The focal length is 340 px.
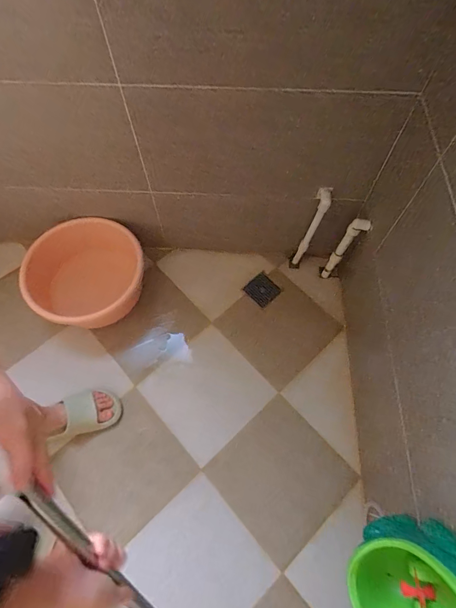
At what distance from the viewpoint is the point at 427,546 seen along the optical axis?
50.9cm

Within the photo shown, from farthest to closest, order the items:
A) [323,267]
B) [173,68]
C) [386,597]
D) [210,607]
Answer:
[323,267]
[210,607]
[173,68]
[386,597]

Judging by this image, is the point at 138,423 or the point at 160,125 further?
the point at 138,423

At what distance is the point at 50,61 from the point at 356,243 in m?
0.827

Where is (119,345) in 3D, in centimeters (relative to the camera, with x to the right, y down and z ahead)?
(-35.0, 13.4, 108.1)

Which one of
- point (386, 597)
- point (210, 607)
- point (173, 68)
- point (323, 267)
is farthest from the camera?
point (323, 267)

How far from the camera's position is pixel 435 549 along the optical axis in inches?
19.72

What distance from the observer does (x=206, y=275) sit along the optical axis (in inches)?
44.76

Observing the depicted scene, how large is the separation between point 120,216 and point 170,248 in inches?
7.67

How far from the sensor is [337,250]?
0.984m

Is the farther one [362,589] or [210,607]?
[210,607]

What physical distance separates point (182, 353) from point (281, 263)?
1.456 ft

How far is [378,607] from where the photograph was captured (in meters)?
0.532

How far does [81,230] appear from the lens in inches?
39.77

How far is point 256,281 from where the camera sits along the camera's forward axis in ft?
3.709

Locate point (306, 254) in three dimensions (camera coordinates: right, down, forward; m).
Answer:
(0.255, -0.161, 1.089)

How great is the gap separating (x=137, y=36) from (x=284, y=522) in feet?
3.570

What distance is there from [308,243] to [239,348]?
397mm

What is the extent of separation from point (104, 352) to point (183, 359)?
242 millimetres

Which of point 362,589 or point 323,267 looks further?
point 323,267

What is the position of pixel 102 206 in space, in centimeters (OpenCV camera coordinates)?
(-38.0, -29.5, 101.1)

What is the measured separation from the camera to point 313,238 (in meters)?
1.035

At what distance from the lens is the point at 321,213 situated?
37.51 inches
